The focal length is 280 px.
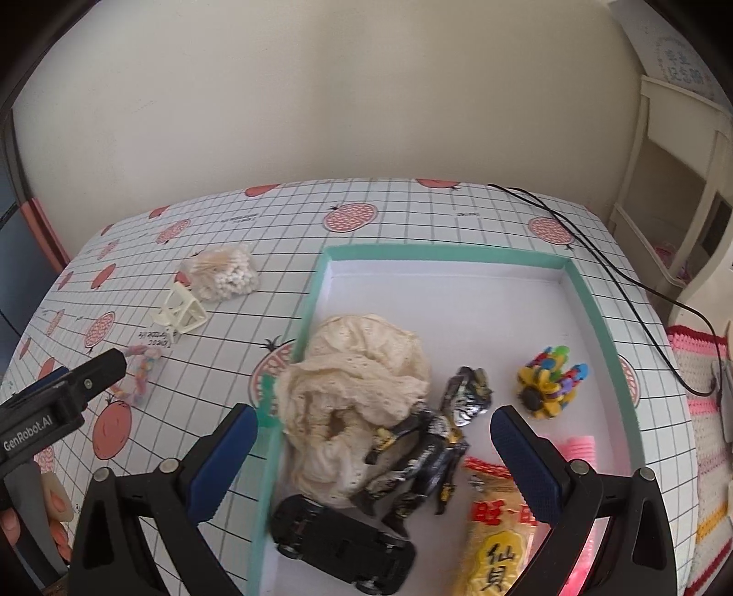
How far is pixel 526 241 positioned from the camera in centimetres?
27.8

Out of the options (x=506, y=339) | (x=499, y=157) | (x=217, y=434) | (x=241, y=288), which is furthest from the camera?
(x=499, y=157)

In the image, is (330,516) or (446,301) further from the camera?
(446,301)

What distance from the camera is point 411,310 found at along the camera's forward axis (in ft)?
0.728

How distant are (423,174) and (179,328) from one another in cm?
42.7

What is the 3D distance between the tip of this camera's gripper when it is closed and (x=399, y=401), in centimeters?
1.5

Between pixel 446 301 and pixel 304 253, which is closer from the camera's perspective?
pixel 446 301

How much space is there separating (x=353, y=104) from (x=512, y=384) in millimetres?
446

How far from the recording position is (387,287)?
0.784ft

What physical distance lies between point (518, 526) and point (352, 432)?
10.2 centimetres

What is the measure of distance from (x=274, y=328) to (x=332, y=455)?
5.14 inches

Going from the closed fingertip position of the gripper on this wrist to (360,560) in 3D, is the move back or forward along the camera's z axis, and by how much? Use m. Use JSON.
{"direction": "back", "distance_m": 0.032}

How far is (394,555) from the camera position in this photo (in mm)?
99

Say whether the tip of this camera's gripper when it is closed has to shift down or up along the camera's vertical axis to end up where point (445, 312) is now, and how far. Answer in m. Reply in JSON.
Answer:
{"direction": "up", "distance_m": 0.045}

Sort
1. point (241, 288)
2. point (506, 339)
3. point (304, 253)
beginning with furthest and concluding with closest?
point (304, 253)
point (241, 288)
point (506, 339)

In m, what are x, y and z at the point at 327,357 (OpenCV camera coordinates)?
(-0.023, 0.018, 0.146)

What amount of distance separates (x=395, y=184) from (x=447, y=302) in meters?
0.241

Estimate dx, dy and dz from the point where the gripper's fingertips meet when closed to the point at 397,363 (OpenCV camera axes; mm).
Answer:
(15, -12, 39)

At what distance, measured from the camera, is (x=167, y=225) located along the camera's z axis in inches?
15.76

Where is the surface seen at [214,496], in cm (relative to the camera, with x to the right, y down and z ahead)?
(-4.7, 5.2, 6.3)

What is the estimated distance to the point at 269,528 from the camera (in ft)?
0.370

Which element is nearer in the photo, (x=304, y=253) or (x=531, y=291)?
(x=531, y=291)

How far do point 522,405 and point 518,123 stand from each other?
422 mm

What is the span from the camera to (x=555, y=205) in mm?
330

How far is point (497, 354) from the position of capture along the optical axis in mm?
190

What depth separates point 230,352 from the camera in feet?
0.701

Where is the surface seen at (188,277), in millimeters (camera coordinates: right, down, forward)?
(-192, -49, 247)
